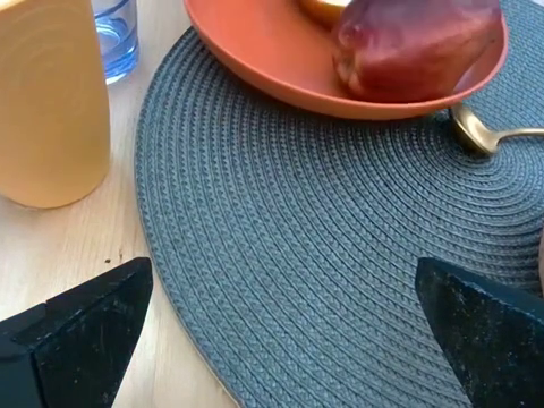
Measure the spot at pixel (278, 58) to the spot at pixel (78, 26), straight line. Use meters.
0.143m

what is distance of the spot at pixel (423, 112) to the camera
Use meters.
0.193m

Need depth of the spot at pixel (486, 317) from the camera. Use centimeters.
8.1cm

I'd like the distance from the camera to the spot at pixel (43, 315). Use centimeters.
6.6cm

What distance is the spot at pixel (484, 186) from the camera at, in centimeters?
20.9cm

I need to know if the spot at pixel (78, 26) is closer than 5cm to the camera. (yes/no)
no

